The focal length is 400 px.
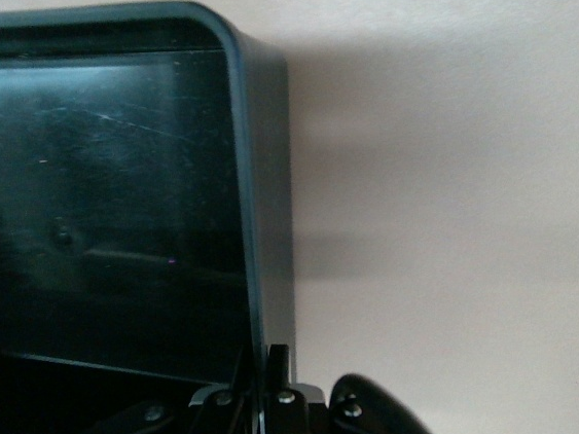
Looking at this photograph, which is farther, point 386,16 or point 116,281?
point 116,281

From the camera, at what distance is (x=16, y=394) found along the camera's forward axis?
0.27 meters

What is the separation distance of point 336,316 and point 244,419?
5.50 inches

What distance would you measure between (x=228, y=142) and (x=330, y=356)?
156 mm

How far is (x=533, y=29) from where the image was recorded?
17.9 centimetres

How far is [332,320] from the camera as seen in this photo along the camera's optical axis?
0.840ft

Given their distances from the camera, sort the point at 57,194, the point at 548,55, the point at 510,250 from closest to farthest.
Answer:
the point at 548,55 → the point at 510,250 → the point at 57,194

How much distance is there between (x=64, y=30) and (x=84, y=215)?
0.521 feet

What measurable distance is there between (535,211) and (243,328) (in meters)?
0.18

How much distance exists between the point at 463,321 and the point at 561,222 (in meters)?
0.08

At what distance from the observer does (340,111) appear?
20.4 centimetres

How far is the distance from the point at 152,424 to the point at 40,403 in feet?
0.72

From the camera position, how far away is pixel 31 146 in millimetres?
248

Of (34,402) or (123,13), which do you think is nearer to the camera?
(123,13)

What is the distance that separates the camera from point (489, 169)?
205 millimetres

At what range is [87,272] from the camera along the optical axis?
277 millimetres

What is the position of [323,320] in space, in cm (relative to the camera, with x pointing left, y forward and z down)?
(-2.2, 25.7, 6.7)

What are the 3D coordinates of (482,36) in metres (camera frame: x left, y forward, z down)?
(-0.089, 0.182, -0.083)

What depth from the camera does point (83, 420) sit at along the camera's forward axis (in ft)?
0.83

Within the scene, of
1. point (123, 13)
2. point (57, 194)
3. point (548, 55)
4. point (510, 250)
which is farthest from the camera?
point (57, 194)

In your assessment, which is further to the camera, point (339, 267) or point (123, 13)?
point (339, 267)

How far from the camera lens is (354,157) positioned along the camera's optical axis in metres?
0.21

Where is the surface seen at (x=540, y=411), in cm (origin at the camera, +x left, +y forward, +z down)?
(-16.9, 26.4, 13.1)
